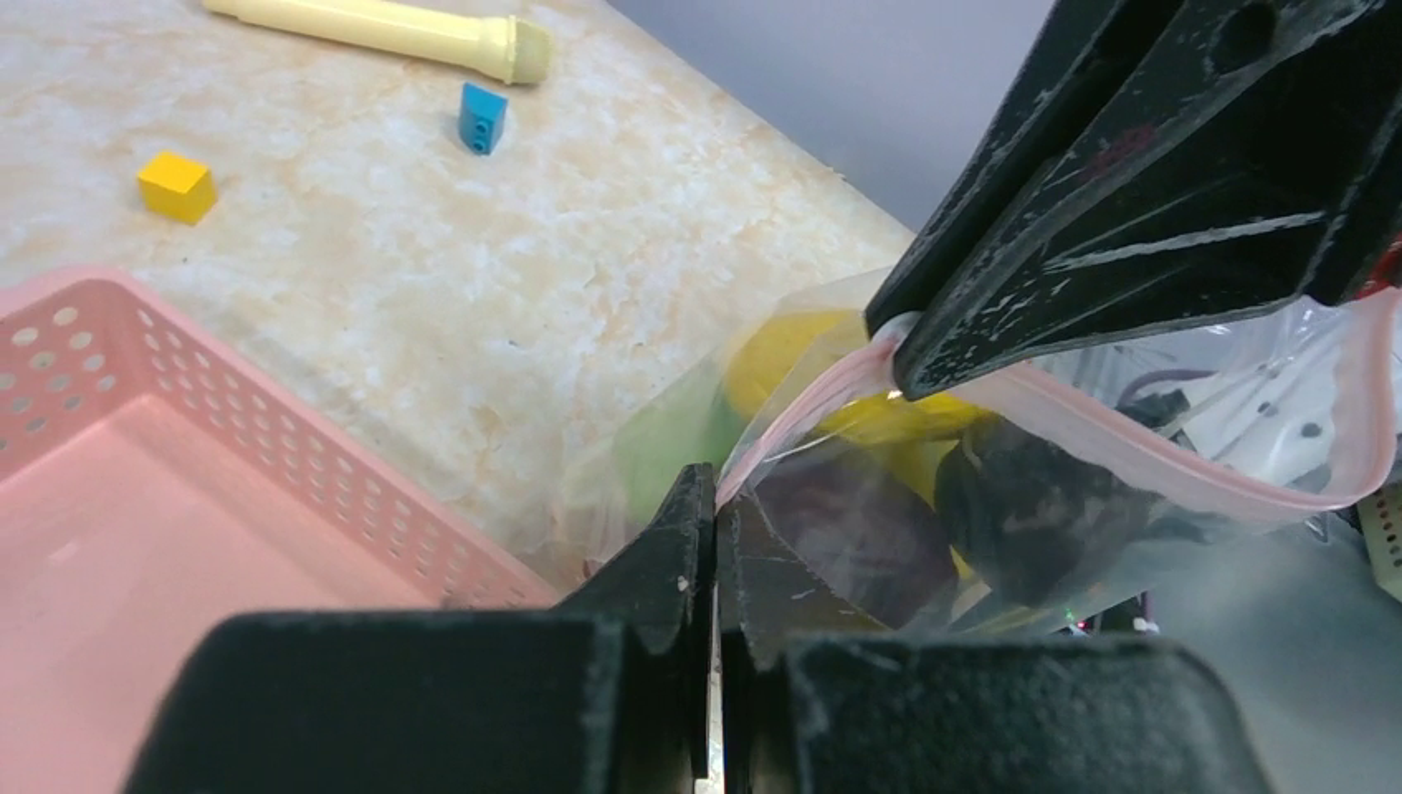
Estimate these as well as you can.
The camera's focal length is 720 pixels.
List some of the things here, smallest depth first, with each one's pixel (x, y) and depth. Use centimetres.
1. pink plastic basket: [157, 488], 32.3 cm
2. yellow cube: [177, 187], 38.5 cm
3. blue block: [481, 111], 49.6 cm

